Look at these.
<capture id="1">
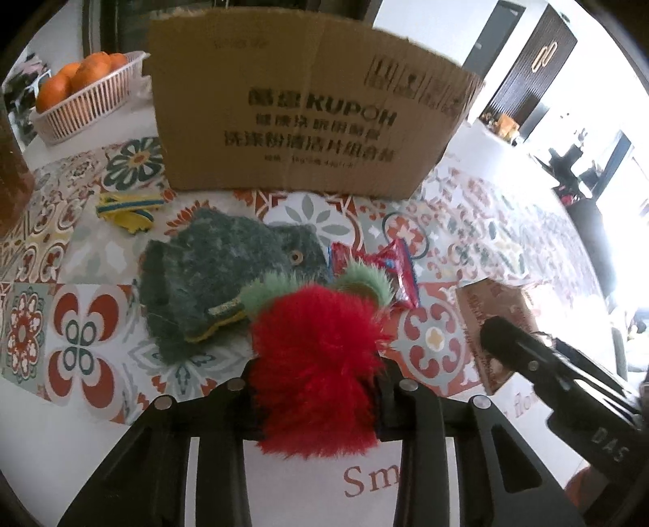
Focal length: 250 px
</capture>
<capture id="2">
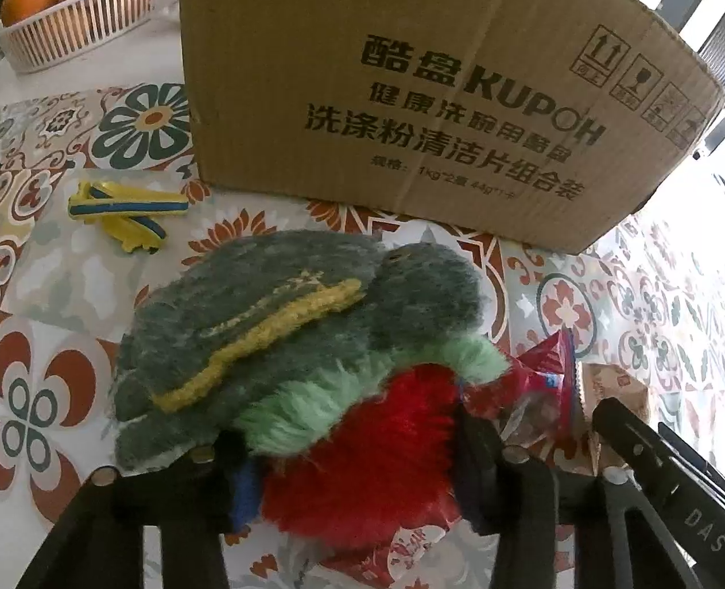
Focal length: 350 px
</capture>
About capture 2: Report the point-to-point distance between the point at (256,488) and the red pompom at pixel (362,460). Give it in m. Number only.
0.029
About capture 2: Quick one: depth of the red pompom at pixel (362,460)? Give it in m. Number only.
0.083
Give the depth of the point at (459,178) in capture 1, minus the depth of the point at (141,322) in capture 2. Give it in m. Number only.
0.229
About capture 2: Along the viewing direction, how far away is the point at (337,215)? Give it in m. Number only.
0.178
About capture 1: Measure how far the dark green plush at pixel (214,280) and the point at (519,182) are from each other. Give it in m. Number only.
0.647
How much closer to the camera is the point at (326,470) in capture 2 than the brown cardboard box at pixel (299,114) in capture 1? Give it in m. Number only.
0.056
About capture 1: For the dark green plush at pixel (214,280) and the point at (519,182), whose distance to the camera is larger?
point at (519,182)
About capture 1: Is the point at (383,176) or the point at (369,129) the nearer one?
point at (369,129)
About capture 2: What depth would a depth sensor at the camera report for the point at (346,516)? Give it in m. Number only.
0.082
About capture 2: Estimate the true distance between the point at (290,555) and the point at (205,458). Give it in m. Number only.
0.073
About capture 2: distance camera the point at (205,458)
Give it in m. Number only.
0.072
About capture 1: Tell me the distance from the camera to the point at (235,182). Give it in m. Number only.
0.188
